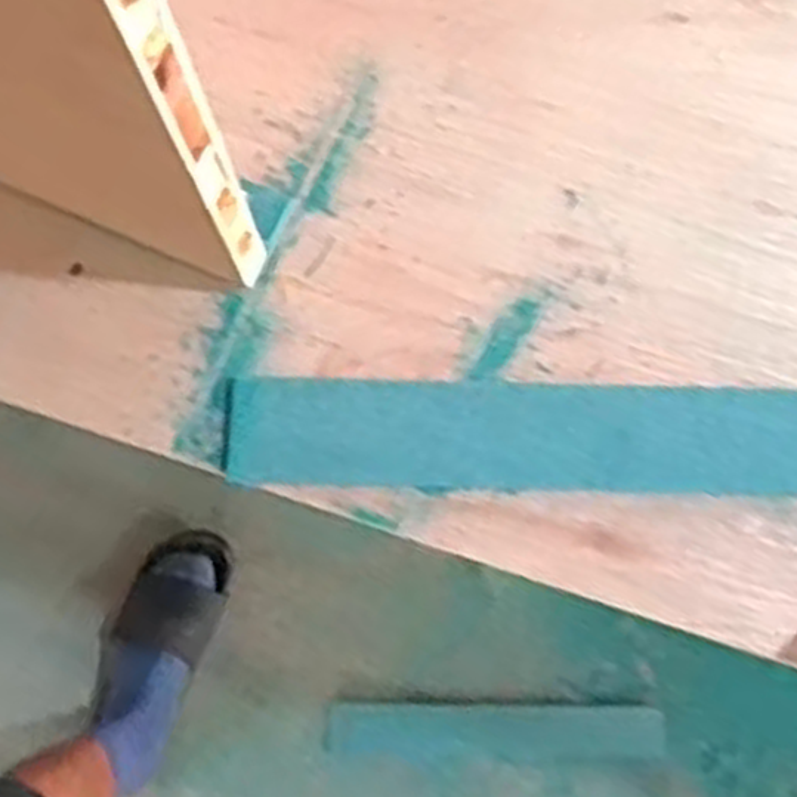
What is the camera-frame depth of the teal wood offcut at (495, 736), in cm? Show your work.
Edges: (323, 732), (666, 732)
True size across the line of sight ≈ 37.1 cm
Size in the image = 666 − 323 = 343 px
Focal length ≈ 1180 px
Distance = focal length × true size ÷ size in the image = 1180 × 37.1 ÷ 343 = 127.6 cm
